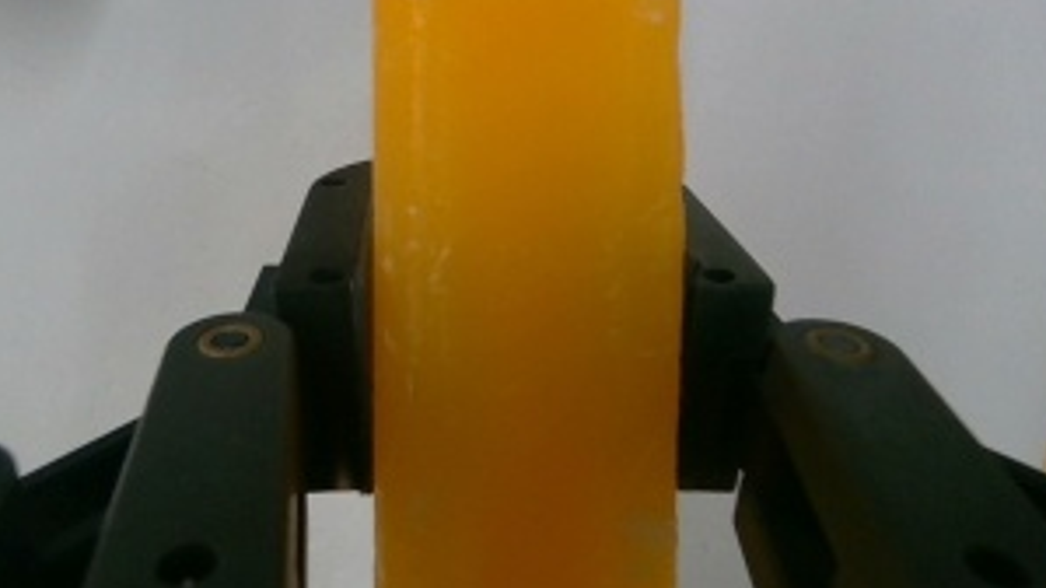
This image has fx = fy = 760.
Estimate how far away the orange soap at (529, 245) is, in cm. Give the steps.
Real span ≈ 3.2 cm
Edge pixels: (376, 245), (683, 245)
Span in pixels = 683 - 376 = 307 px
Distance = focal length * real span / span in pixels = 760 * 3.2 / 307 = 7.9 cm
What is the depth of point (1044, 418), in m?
0.173
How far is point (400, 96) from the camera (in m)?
0.078
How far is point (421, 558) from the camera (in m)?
0.079
